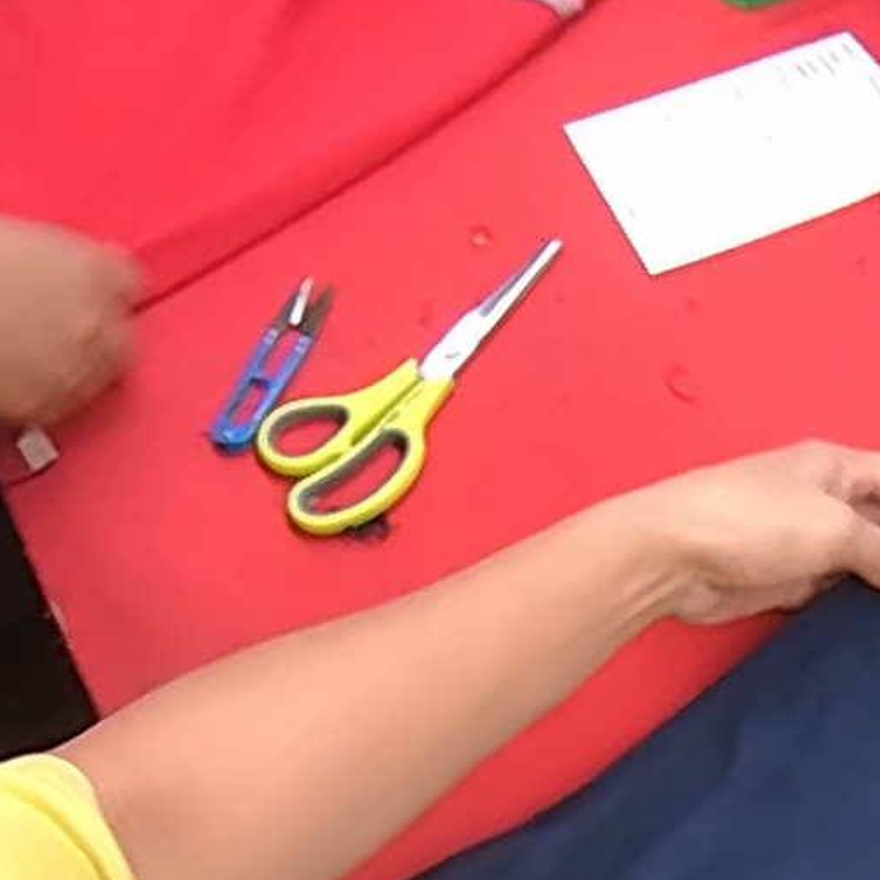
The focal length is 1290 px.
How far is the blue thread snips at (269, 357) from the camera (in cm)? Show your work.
Edges: (318, 287), (220, 453)
Actual size ≈ 9.0 cm
Apparent size = √((318 − 220)² + (453 − 287)²) = 193 px
Depth = focal length × actual size ÷ apparent size = 1290 × 9.0 ÷ 193 = 60.2 cm
